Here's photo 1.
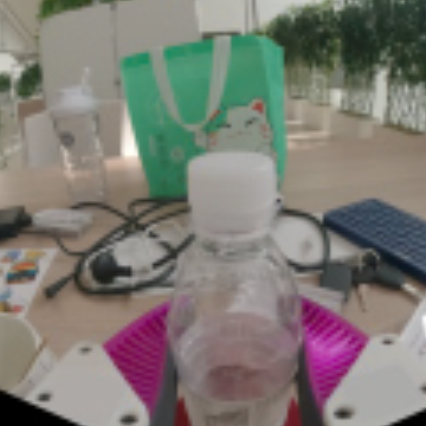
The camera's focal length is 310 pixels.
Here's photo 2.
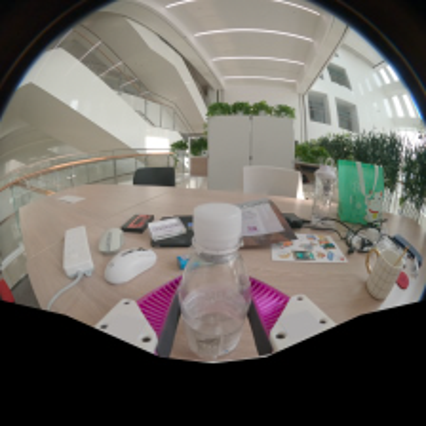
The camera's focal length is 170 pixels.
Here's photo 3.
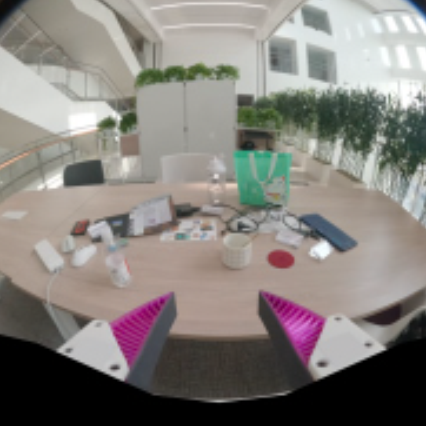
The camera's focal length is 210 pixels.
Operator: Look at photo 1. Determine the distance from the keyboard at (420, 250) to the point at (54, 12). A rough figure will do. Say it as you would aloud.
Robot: three hundred twenty-one centimetres
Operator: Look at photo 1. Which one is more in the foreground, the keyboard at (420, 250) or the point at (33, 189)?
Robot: the keyboard at (420, 250)
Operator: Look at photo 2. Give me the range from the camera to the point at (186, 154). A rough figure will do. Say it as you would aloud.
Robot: three hundred twenty centimetres
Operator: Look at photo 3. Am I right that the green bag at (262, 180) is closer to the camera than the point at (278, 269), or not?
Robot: no
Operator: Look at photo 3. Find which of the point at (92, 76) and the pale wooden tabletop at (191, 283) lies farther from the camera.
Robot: the point at (92, 76)
